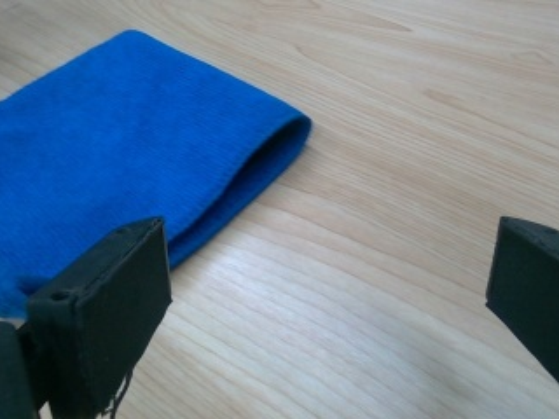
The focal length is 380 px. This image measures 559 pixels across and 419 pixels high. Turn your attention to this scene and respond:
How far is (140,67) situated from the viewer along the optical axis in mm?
218

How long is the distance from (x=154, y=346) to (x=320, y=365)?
0.063m

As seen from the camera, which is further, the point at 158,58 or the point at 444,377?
the point at 158,58

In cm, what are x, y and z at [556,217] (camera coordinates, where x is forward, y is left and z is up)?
(15.2, -11.5, -0.3)

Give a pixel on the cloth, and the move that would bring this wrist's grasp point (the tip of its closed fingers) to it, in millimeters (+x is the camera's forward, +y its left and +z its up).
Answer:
(91, 166), offset (75, 104, 27)

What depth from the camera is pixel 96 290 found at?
2.60 inches

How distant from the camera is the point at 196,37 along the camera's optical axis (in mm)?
272

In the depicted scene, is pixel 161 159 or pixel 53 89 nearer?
pixel 161 159

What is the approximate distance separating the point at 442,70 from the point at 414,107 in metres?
0.037

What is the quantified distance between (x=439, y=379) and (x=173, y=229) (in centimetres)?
11.3

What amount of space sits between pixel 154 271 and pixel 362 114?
152 mm

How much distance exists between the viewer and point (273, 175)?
183 millimetres

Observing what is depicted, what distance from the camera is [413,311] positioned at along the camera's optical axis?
0.139 metres

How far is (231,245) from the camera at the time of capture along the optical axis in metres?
0.167

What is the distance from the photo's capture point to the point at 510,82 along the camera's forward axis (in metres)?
0.202

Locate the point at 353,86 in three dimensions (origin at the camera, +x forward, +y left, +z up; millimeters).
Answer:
(218, -43, 71)

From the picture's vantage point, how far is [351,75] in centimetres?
22.4

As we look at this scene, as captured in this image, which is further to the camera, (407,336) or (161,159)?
(161,159)
